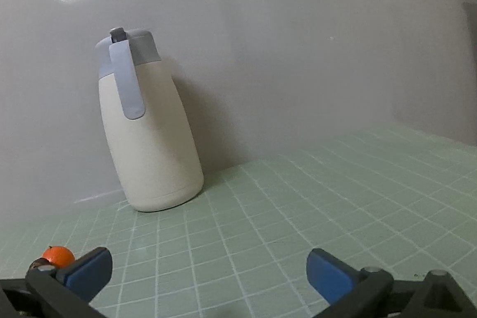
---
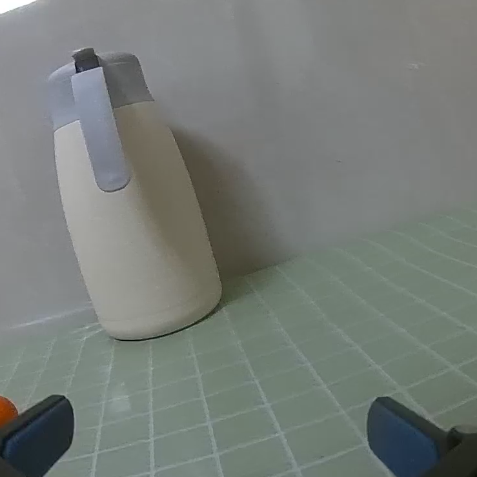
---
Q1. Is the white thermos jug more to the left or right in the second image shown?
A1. Left.

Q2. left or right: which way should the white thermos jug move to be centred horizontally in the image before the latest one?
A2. Right.

